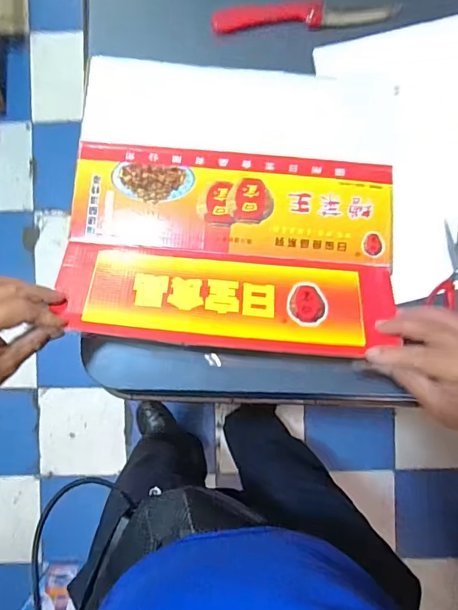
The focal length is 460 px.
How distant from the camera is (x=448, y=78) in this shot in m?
0.531

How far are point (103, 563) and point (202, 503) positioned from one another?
0.114 m

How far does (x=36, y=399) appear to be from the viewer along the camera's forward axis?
1229 millimetres

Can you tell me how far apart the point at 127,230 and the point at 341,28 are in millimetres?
326

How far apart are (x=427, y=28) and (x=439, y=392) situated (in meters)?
0.406

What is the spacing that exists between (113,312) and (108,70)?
0.270 metres

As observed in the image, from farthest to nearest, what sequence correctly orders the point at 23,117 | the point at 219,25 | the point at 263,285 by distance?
the point at 23,117 → the point at 219,25 → the point at 263,285

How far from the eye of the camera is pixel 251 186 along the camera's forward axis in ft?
1.584

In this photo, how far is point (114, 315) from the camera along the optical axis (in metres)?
0.425

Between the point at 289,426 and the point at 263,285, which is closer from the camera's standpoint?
the point at 263,285

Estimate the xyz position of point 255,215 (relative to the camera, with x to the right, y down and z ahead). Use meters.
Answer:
(0.027, -0.092, 0.480)

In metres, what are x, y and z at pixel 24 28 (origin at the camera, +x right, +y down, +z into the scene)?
(-0.566, -0.761, 1.262)

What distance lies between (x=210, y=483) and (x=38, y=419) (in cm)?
50.2

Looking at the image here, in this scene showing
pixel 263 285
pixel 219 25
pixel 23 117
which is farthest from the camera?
pixel 23 117

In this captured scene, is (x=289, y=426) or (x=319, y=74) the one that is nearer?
(x=319, y=74)

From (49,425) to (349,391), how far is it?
1.017 meters

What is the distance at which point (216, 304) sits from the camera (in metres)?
0.447

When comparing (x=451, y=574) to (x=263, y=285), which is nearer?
(x=263, y=285)

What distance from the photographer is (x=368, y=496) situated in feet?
4.118

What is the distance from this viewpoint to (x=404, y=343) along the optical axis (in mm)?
431

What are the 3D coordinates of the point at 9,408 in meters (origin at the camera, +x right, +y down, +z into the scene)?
(-0.596, 0.282, 1.213)

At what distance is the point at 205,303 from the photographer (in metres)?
0.447

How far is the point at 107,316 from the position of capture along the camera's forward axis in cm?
42.3
